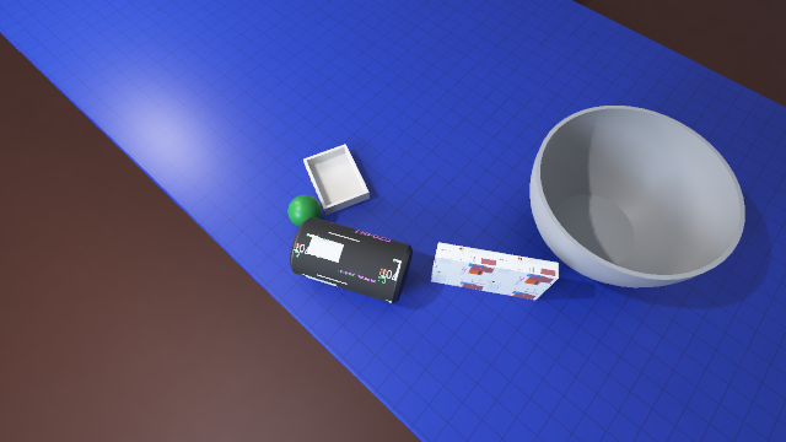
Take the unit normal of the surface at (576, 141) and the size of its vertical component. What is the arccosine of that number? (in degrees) 72
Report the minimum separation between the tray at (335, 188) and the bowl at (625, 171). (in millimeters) 190
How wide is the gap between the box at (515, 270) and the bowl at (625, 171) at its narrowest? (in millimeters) 10
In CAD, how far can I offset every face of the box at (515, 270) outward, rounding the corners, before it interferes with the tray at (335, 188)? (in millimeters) 121
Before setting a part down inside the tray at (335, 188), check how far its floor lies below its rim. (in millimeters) 13
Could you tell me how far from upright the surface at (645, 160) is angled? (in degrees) 23
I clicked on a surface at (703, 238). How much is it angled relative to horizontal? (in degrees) 73
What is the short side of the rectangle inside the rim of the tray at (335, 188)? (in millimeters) 53
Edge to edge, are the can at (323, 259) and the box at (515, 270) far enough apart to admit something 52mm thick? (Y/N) N
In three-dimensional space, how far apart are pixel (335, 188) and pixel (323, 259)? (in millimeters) 133
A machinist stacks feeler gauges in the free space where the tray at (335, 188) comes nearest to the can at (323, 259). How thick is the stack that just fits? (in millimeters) 26
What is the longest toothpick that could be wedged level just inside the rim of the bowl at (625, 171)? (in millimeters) 191
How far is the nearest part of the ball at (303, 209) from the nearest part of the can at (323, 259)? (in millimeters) 6
